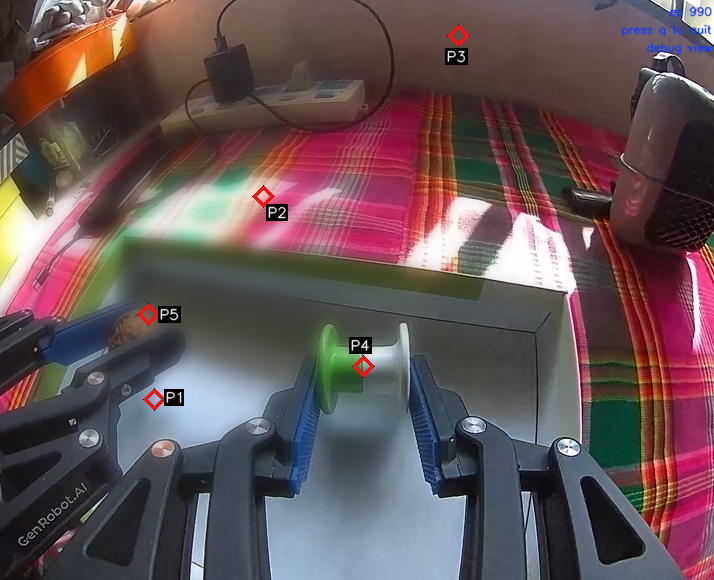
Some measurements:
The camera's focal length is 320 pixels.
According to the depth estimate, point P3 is 27 centimetres from the camera.
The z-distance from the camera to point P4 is 10 centimetres.
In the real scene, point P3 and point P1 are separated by 44 centimetres, point to point.
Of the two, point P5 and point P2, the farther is point P2.
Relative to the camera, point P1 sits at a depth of 13 centimetres.
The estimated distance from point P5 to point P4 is 10 centimetres.
